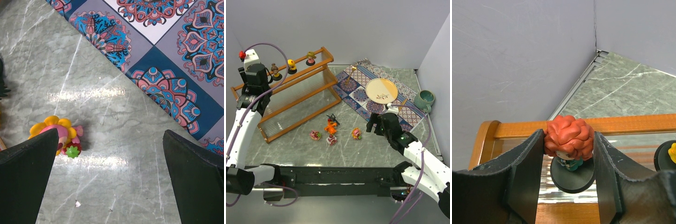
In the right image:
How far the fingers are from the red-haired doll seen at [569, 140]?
It measures 1.7 cm.
